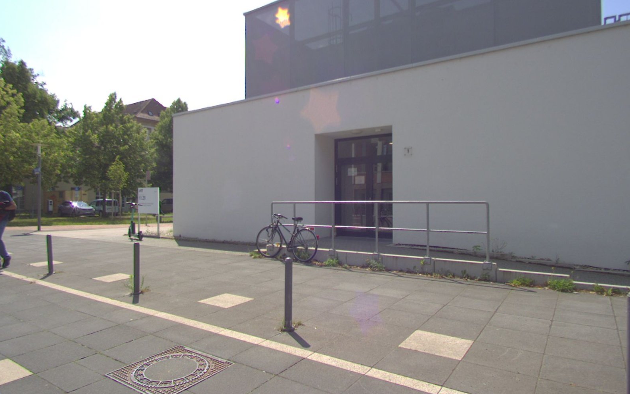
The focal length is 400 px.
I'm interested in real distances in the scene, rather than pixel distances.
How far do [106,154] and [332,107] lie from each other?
24.0m

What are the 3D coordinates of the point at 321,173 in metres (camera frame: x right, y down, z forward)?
(0.17, -0.64, 11.14)

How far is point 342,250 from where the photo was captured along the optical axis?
8.67 m

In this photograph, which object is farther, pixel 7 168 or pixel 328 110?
pixel 7 168

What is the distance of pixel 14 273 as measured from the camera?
787cm

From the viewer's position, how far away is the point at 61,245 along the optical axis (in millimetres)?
12650

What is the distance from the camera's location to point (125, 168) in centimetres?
3077

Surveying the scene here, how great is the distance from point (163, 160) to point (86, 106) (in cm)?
1996

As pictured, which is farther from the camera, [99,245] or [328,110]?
[99,245]

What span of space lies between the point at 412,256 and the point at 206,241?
7345mm

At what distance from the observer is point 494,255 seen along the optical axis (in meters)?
7.97

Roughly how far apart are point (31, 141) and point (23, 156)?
118cm

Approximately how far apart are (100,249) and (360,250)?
7833 millimetres

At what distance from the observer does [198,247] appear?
455 inches

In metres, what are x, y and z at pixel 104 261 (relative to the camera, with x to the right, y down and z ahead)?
(-4.98, 1.48, 9.15)

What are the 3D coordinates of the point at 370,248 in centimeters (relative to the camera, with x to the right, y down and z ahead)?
(124, 113, 891)

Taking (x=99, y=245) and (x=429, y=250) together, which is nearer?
(x=429, y=250)

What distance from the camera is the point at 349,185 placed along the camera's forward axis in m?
12.7

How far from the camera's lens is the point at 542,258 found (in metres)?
7.97

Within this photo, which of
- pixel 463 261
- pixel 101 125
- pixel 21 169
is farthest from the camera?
pixel 101 125

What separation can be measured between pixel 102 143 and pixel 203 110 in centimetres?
2009

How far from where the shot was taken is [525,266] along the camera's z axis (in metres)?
7.71

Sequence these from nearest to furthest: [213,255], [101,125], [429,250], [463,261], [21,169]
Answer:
[463,261]
[429,250]
[213,255]
[21,169]
[101,125]
